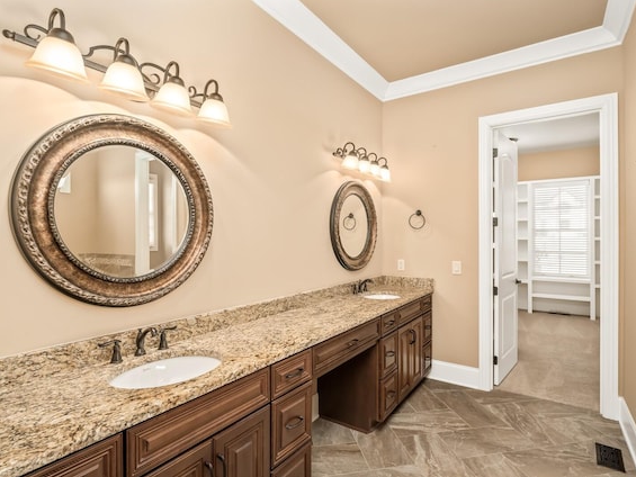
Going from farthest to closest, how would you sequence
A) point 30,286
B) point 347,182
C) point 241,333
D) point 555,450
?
point 347,182, point 555,450, point 241,333, point 30,286

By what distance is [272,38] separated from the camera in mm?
2406

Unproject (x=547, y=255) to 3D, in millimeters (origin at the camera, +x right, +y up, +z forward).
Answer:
(4027, -305, 6267)

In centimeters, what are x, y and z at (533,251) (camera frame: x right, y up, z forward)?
(383, -23, 637)

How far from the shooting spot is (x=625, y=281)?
260cm

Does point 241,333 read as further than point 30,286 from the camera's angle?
Yes

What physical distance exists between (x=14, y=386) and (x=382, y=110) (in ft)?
11.8

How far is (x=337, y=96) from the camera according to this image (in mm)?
3078

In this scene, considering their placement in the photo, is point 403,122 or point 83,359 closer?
point 83,359

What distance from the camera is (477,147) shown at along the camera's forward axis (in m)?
3.27

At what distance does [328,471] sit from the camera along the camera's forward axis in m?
2.15

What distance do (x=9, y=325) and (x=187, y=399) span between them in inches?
26.9

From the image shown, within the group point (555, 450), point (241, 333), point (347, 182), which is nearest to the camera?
point (241, 333)

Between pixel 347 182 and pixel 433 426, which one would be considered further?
pixel 347 182

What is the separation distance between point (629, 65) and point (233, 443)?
11.1ft

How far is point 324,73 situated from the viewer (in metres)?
2.93

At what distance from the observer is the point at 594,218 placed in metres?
5.75

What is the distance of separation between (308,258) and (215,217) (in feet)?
3.04

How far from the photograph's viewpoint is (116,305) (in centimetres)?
154

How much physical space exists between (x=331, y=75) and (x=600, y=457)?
3297mm

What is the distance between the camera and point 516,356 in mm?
3859

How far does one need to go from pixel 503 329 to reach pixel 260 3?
3.38m

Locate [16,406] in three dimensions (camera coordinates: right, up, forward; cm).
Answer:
(-90, -50, 109)
